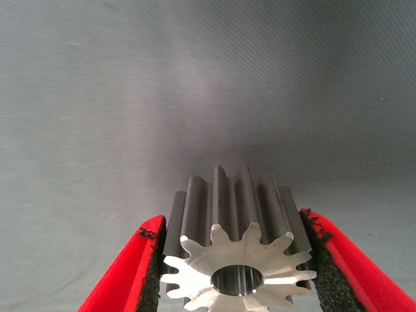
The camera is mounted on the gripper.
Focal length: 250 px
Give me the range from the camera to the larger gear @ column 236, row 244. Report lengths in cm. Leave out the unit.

7.1

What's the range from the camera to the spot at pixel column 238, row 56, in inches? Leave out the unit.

3.6

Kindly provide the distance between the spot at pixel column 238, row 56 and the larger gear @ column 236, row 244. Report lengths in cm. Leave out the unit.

6.4

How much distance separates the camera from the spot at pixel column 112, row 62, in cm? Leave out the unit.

8.9

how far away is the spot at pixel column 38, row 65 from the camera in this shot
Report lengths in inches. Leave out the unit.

3.4

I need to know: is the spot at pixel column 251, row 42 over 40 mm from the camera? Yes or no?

Yes.

